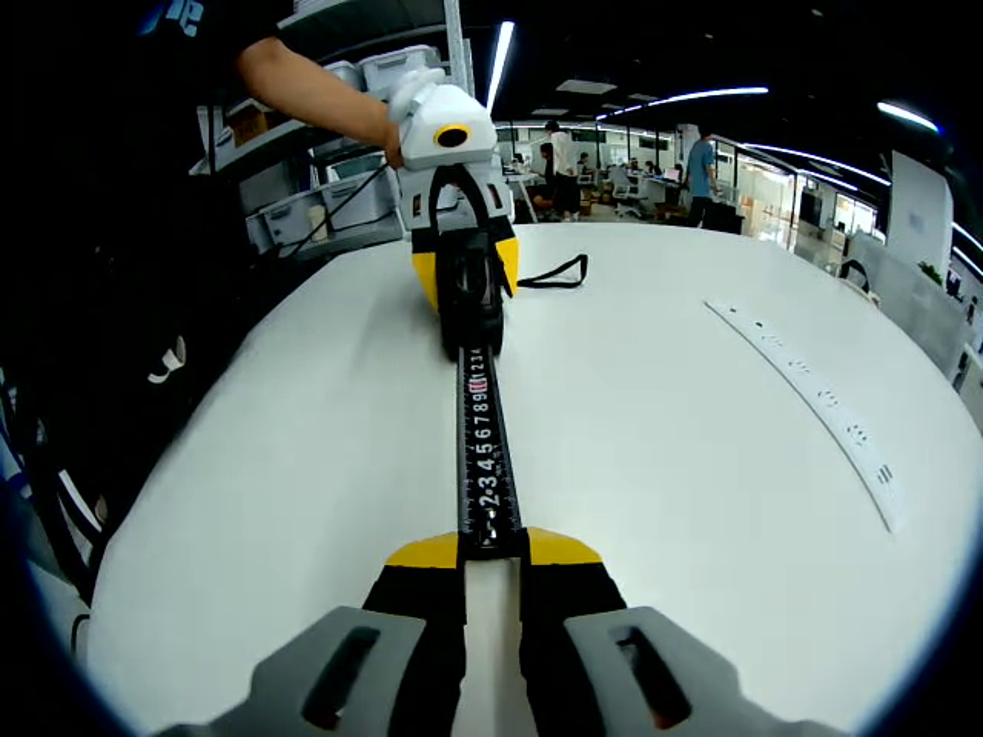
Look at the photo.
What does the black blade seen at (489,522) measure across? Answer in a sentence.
That'd be about 24 millimeters.
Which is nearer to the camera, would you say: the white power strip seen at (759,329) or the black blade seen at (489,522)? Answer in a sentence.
The nearer one is the black blade.
